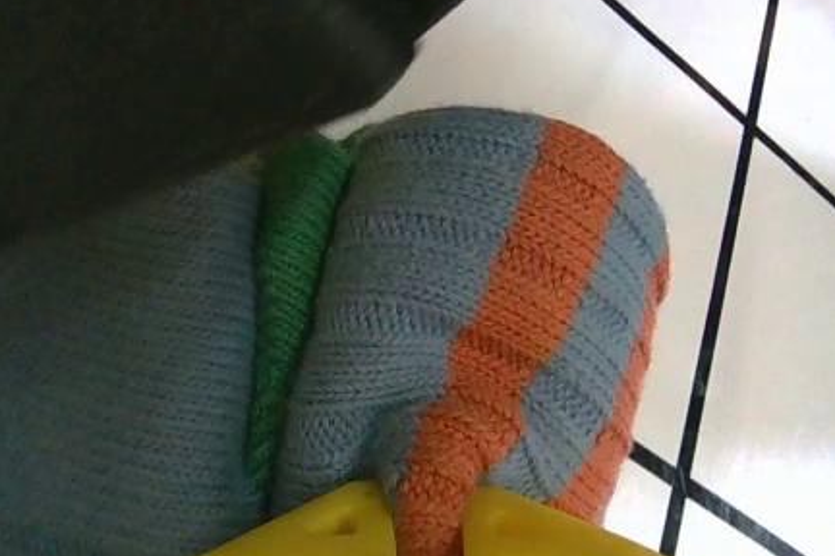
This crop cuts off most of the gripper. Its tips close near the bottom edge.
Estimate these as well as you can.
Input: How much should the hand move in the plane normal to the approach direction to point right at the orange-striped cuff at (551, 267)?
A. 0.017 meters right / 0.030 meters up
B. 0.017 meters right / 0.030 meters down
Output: A
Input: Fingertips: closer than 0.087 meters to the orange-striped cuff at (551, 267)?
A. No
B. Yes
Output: B
